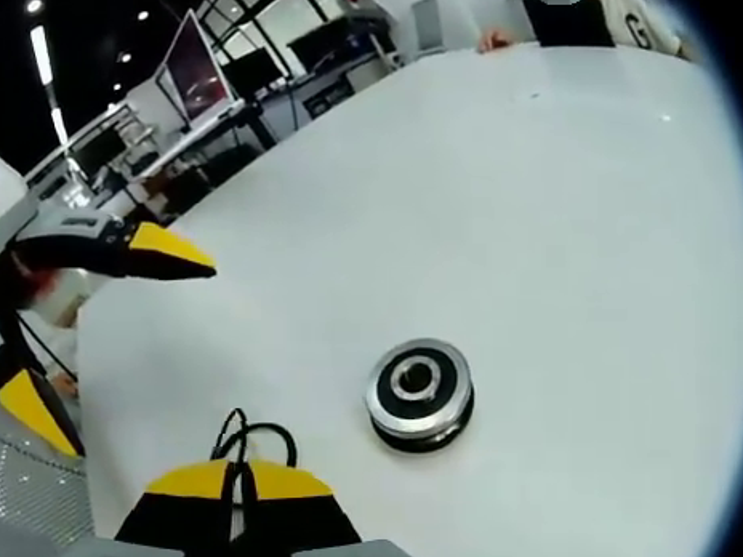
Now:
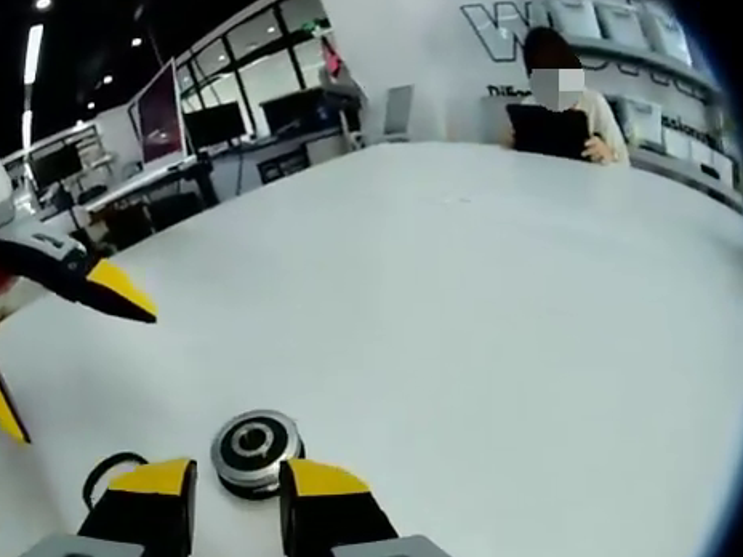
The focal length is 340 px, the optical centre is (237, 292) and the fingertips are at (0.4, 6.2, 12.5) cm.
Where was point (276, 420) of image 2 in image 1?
[439, 350]
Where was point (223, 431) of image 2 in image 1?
[376, 372]
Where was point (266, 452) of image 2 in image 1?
[435, 392]
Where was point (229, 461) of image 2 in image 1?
[391, 409]
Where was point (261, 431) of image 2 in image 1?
[425, 366]
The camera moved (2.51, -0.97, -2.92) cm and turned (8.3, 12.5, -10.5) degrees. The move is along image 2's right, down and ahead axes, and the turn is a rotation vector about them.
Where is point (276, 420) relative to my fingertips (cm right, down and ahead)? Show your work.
Same point in image 1: (439, 350)
Lens distortion: too large to triangulate
Depth by eye: about 15.1 cm
Right of the camera: about 1.8 cm
Down from the camera: about 6.0 cm
Offset = (right, down, depth) - fingertips = (1.8, 6.0, 15.1) - (0.4, 6.2, 12.5) = (1.4, -0.2, 2.6) cm
Between the fingers? no
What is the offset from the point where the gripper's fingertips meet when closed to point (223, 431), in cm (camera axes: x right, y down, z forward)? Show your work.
Same point in image 1: (376, 372)
Lens distortion: too large to triangulate
Depth by eye: about 15.6 cm
Right of the camera: about -0.7 cm
Down from the camera: about 6.8 cm
Offset = (right, down, depth) - fingertips = (-0.7, 6.8, 15.6) - (0.4, 6.2, 12.5) = (-1.1, 0.6, 3.1) cm
Between the fingers? no
